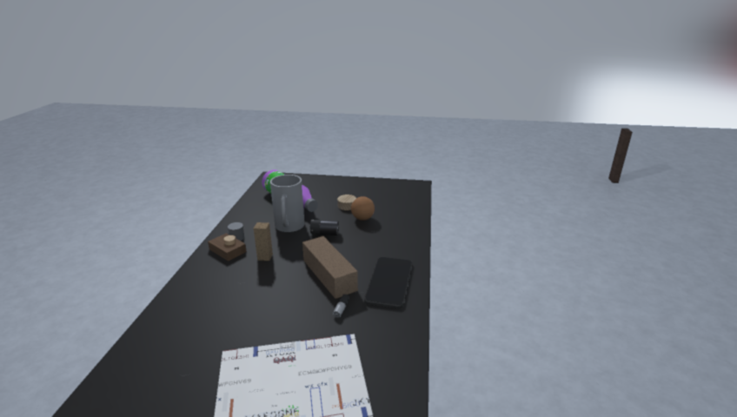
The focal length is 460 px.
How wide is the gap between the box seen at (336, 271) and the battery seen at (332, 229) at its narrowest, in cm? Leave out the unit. 7.0
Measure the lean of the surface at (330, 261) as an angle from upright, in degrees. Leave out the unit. 90
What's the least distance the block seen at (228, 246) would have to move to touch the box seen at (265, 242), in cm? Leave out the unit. 3.3
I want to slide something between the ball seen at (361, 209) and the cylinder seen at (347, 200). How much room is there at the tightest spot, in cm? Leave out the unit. 2.7
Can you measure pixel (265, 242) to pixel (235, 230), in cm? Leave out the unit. 11.4
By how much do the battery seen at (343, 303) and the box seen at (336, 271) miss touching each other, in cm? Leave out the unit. 0.8
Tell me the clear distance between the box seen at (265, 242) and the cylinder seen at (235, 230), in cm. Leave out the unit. 7.7
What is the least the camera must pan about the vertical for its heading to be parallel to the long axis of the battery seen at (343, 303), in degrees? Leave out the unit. 16
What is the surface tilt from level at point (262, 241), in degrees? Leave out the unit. 90
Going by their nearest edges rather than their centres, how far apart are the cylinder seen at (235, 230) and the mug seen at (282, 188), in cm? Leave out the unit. 7.4
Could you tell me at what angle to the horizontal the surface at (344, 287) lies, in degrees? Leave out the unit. 90
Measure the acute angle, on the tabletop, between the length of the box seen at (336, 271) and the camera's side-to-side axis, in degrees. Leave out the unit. 59
